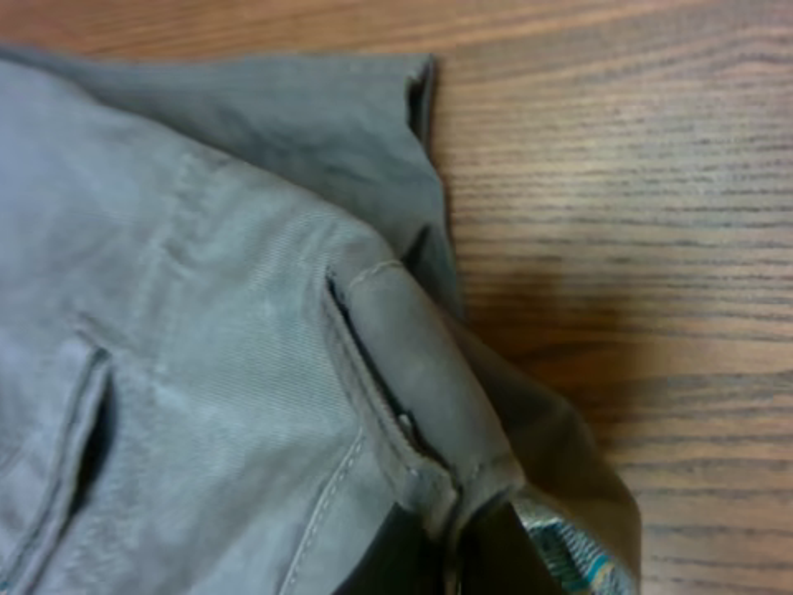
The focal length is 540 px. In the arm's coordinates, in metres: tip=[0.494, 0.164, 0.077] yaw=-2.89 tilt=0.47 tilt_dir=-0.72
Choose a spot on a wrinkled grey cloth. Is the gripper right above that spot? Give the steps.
Wrinkled grey cloth: pixel (215, 382)
Going straight down, the gripper lands at: (518, 399)
Gap right in the picture ≈ -0.097 m
Gap up in the picture ≈ 0.002 m
Picture right, in the arm's axes = (cos(yaw), sin(yaw)) = (cos(-2.89), sin(-2.89)) = (-0.969, -0.249)
Picture up, in the arm's axes = (-sin(yaw), cos(yaw)) = (0.249, -0.969)
Move = gap right · picture right + gap up · picture up = -0.097 · (-0.969, -0.249) + 0.002 · (0.249, -0.969) = (0.094, 0.022) m
Goal = tip + move = (0.494, 0.164) + (0.094, 0.022) = (0.588, 0.186) m
Length of the move = √(0.094² + 0.022²) = 0.097 m
Lined up (within 0.02 m)? 0.097 ≥ 0.02, so no
